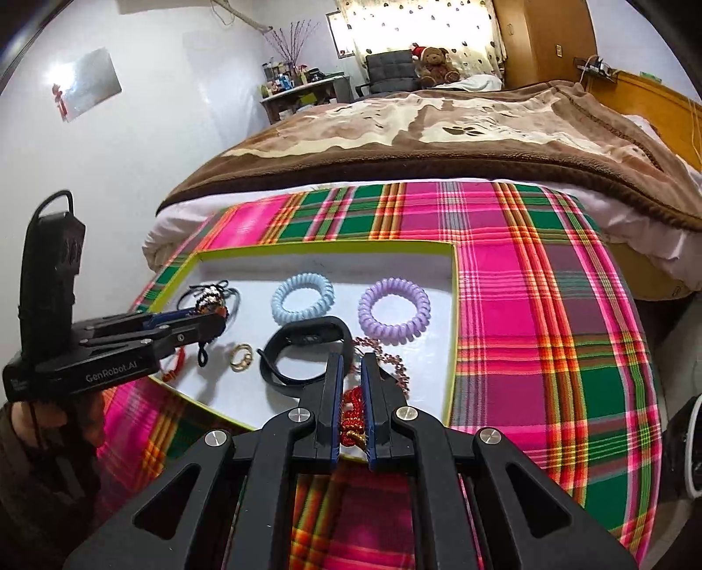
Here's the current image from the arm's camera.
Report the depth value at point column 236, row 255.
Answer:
roughly 265 millimetres
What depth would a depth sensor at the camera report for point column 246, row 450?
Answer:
roughly 67 millimetres
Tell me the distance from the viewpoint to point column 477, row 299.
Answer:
roughly 186 millimetres
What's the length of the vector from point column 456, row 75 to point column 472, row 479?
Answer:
roughly 2572 millimetres
